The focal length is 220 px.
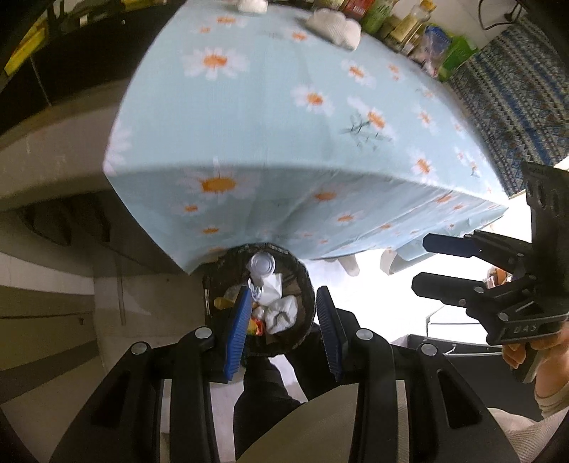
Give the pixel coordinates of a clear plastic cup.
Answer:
(262, 264)

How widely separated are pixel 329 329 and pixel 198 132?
0.461 ft

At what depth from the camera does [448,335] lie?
1.104 meters

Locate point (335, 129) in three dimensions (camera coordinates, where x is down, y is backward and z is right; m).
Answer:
(-0.093, -0.170, 0.043)

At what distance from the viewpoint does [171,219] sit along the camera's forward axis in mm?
200

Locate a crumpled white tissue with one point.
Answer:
(334, 23)

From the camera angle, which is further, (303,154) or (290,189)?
(290,189)

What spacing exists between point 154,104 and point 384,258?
1.060 meters

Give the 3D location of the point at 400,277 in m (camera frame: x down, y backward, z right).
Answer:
(0.258, -1.271, 0.742)

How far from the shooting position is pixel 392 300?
121.4 centimetres

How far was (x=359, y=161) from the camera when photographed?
0.169m

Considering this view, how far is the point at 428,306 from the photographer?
1311 millimetres

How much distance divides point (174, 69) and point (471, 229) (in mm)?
821

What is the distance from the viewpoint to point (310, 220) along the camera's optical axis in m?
0.295

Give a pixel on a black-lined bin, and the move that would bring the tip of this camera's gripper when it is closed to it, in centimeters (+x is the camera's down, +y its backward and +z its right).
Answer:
[210,295], offset (8.1, -28.2, -15.1)

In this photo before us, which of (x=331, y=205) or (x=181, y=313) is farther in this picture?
(x=181, y=313)

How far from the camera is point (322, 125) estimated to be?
165mm

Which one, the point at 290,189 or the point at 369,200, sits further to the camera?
the point at 369,200

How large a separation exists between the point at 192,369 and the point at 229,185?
0.432 feet

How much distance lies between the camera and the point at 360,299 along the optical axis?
115.3 centimetres
